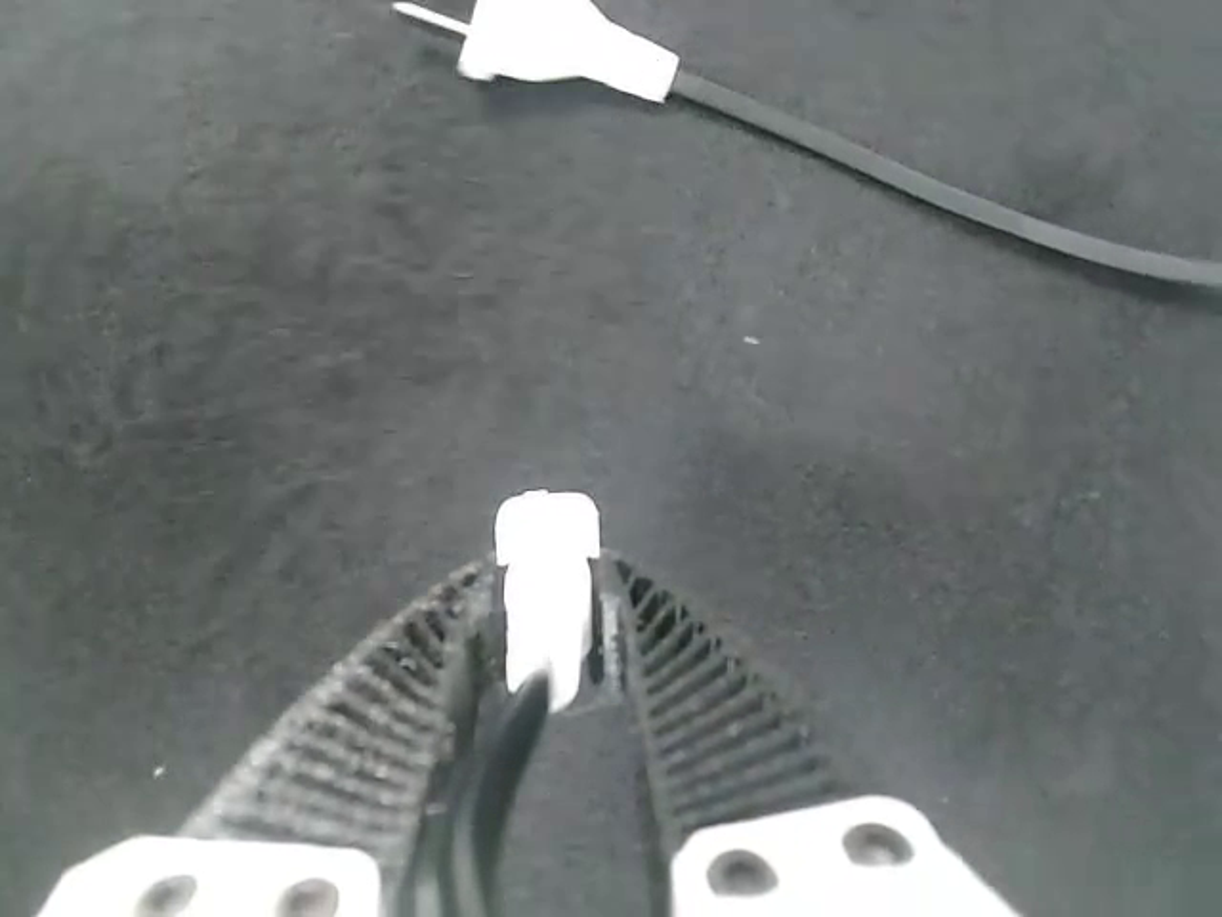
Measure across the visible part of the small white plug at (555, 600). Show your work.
Actual span ≈ 1.2 cm
Endpoints: (505, 600), (590, 600)
Span in the image = 590 - 505 = 85 px
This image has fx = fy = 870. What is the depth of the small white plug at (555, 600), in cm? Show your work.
Distance from the camera = focal length · actual span / span in the image = 870 · 1.2 / 85 = 12.3 cm
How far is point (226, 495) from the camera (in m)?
0.17
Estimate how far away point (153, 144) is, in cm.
17.0
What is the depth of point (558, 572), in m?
0.12
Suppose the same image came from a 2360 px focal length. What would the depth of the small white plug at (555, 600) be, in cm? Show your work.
Distance from the camera = focal length · actual span / span in the image = 2360 · 1.2 / 85 = 33.3 cm
